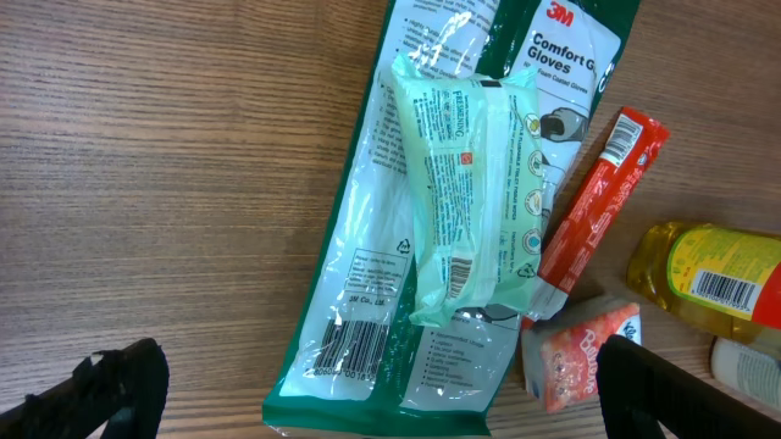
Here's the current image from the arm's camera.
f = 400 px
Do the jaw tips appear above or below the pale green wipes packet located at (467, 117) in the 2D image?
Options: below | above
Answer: below
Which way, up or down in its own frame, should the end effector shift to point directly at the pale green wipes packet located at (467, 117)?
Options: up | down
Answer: up
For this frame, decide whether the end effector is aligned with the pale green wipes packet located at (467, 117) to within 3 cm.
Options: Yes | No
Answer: No
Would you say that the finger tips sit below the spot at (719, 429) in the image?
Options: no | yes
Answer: no
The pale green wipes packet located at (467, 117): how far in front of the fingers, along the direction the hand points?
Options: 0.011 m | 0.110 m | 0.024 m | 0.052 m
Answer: 0.110 m
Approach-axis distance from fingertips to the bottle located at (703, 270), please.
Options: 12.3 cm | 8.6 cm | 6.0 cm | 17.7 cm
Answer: 12.3 cm
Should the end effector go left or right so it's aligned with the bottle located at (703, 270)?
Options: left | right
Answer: right
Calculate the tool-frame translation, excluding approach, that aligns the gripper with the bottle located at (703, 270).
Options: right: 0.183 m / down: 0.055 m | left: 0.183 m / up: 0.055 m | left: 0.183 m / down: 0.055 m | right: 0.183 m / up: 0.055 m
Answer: right: 0.183 m / down: 0.055 m
